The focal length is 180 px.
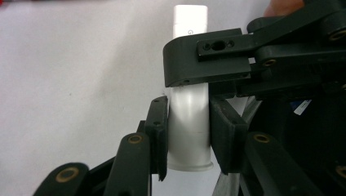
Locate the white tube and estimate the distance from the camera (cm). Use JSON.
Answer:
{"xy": [189, 123], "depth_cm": 8.1}

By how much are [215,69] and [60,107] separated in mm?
123

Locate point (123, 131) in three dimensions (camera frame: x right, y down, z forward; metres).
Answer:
(-0.041, 0.027, 0.144)

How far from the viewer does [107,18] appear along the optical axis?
15.3cm

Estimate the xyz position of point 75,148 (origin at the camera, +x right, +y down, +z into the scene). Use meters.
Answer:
(-0.074, 0.038, 0.134)

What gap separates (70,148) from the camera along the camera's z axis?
0.436 ft

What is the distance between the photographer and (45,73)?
0.443ft

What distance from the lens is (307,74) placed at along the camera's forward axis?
0.108 metres

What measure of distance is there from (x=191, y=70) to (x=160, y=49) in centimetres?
9.9

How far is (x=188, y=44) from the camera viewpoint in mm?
73

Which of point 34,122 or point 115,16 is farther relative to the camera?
point 115,16

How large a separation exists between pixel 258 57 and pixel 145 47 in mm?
112

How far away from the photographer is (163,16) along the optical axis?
0.167 meters

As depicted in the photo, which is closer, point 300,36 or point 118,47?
point 300,36

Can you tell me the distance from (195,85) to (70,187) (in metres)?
0.060

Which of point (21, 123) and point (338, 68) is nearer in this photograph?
point (338, 68)

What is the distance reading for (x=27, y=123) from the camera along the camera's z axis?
0.128 meters

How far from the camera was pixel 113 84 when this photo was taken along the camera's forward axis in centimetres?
14.7
